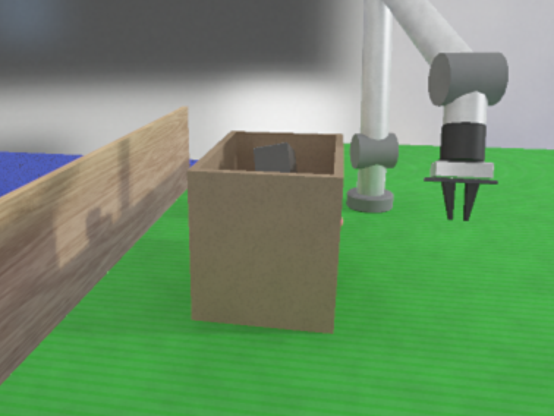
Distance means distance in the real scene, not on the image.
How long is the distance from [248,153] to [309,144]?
111mm

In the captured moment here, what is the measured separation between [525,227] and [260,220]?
2.336 ft

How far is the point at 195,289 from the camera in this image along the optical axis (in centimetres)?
75.3

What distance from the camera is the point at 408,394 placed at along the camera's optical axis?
0.631 m

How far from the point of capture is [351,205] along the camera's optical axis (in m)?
1.263

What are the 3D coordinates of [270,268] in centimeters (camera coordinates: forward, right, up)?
(73.0, -1.0, -8.2)

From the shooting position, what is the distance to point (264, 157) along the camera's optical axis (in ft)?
2.716

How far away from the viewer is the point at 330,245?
71.0 centimetres

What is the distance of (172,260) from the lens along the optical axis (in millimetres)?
968

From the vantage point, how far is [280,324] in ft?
2.475

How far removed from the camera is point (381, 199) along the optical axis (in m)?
1.236

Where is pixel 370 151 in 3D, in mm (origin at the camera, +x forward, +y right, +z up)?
(1209, 200, 122)

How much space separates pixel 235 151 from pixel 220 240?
0.924 ft
